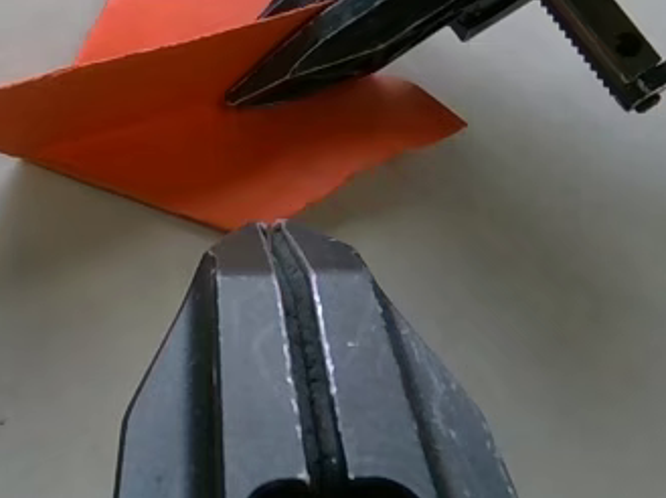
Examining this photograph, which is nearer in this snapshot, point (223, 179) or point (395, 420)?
point (395, 420)

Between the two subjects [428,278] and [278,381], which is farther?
[428,278]

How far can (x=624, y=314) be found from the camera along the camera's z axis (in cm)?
22.8

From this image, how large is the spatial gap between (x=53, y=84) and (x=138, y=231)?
3.8cm

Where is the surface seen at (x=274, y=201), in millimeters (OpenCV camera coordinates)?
(-15, -12, 192)

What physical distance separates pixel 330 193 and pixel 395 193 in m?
0.020

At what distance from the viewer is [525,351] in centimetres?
20.5

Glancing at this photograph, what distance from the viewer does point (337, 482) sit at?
0.063 m

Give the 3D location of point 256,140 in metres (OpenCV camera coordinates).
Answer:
(-0.020, -0.028, 0.201)

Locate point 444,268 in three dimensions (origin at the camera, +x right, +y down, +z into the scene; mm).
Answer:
(27, 4, 207)

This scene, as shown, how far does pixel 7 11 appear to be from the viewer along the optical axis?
18.9 cm

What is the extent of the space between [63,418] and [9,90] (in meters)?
0.063

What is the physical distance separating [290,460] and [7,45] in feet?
0.517

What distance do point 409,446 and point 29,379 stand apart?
0.103 meters

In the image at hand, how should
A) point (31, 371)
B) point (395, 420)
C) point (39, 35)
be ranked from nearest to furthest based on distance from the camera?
point (395, 420), point (31, 371), point (39, 35)

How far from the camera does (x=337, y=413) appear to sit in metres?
0.066

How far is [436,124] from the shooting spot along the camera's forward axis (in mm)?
232

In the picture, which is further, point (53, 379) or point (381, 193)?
point (381, 193)

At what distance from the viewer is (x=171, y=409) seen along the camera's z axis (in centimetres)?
6.6

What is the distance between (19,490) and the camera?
13.5 cm

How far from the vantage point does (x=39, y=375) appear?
0.484 ft

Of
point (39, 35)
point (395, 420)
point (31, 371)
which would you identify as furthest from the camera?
point (39, 35)

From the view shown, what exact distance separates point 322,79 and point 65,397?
0.105 meters
